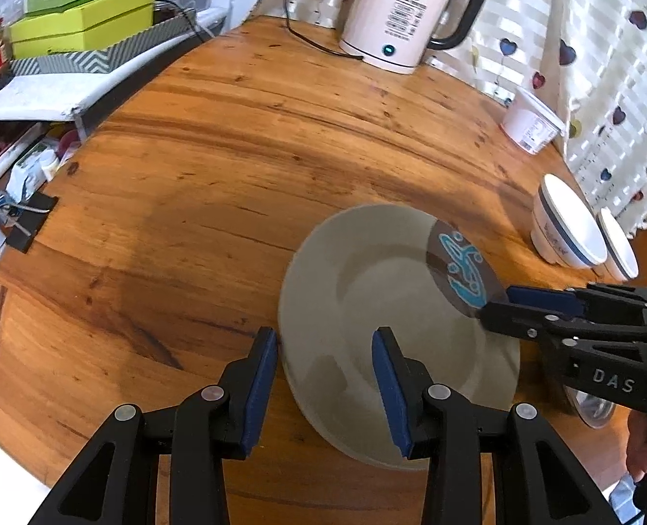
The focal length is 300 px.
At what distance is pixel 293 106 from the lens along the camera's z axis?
0.275 meters

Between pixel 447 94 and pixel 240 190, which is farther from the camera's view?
pixel 447 94

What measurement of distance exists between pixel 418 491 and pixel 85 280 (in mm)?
231

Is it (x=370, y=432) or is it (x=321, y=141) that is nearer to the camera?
(x=370, y=432)

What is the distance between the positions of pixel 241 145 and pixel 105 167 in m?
0.115

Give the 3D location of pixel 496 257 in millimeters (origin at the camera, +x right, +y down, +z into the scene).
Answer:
(158, -5, 241)

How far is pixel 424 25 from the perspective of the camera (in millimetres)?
343

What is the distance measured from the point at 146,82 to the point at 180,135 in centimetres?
26.1

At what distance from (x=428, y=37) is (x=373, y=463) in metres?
0.558

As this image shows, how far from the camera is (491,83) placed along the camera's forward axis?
0.547 meters

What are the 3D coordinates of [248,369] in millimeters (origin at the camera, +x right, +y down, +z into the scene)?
(-25, 35, 92)

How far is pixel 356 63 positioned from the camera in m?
0.392

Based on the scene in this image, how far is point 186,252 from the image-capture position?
16.8 cm

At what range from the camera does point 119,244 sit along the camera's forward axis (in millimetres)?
157

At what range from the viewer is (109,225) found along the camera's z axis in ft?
0.526

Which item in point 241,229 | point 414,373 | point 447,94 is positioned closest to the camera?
point 414,373

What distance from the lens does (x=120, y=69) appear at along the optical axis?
26.2 cm

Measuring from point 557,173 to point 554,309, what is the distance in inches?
18.99

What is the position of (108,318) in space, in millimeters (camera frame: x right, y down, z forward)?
(-120, 32, 134)

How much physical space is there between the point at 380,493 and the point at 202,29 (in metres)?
0.676

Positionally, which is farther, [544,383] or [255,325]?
[544,383]

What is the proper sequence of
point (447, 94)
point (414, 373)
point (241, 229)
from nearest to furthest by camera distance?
point (414, 373) < point (241, 229) < point (447, 94)

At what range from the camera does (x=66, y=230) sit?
0.148 metres
